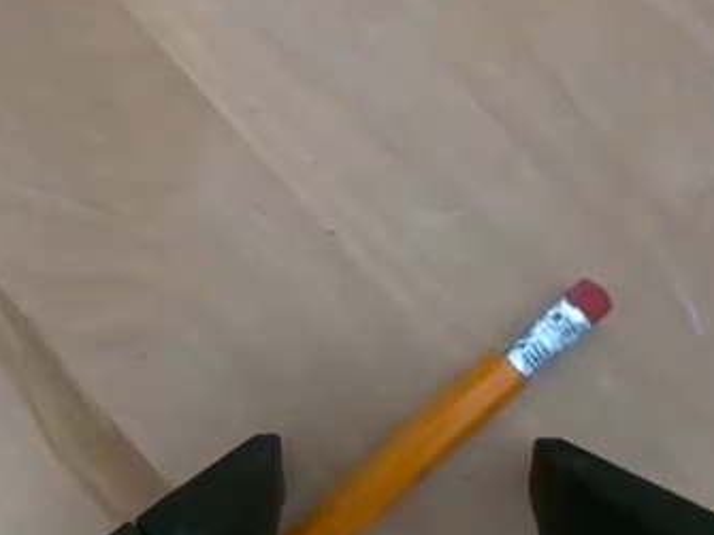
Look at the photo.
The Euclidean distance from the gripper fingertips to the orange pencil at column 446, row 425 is 0.9 cm.
